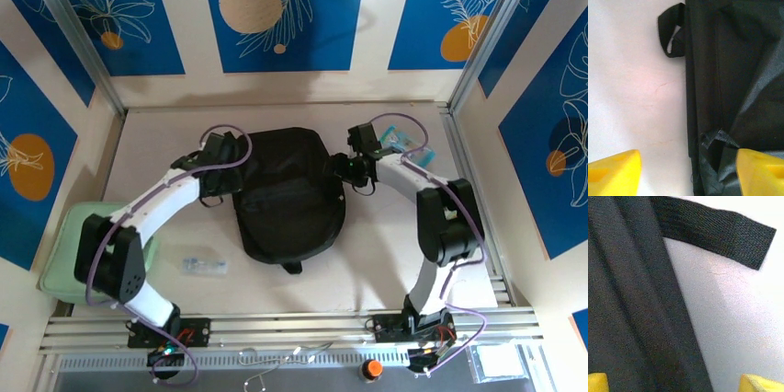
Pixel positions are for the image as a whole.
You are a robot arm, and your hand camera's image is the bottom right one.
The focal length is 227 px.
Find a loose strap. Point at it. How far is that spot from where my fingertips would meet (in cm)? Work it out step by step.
Where the fingertips would meet: pixel (673, 385), depth ≈ 9.4 cm
Loose strap: pixel (717, 226), depth ≈ 13.9 cm
Forward = object depth − fingertip depth = 13.9 − 9.4 = 4.5 cm
Right of the fingertips ≈ 2.8 cm
Down from the fingertips ≈ -8.1 cm
Total distance = √(forward² + right² + down²) = √(4.5² + 2.8² + (-8.1)²) = 9.7 cm
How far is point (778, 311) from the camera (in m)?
0.130
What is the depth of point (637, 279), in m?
0.138
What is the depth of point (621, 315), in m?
0.140
